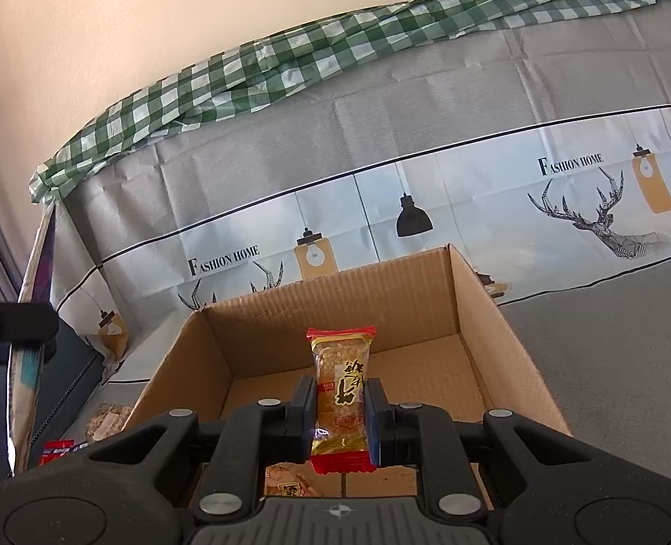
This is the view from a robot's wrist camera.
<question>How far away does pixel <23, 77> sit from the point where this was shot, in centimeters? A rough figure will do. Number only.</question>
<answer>73</answer>
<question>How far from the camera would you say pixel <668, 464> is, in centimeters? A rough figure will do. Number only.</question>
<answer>21</answer>
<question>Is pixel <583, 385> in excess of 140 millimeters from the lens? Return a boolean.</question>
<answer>true</answer>
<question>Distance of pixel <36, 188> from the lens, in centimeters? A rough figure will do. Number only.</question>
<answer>61</answer>
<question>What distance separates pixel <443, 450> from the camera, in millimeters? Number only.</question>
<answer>73</answer>
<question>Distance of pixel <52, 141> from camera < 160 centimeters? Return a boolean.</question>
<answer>true</answer>
